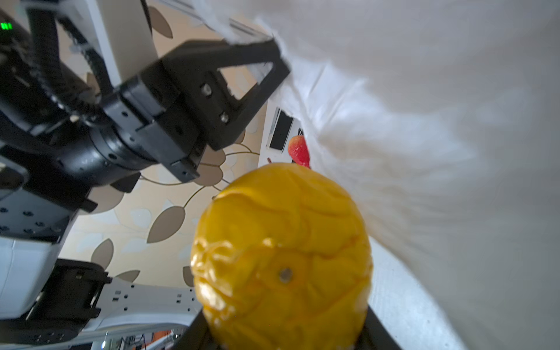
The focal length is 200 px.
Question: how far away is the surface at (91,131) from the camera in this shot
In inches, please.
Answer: 5.9 in

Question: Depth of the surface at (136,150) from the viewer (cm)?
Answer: 15.1 cm

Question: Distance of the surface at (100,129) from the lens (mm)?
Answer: 147 mm

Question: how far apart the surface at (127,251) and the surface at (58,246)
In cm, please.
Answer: 58.3 cm

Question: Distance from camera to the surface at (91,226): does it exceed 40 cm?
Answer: yes

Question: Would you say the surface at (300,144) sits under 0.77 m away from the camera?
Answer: yes

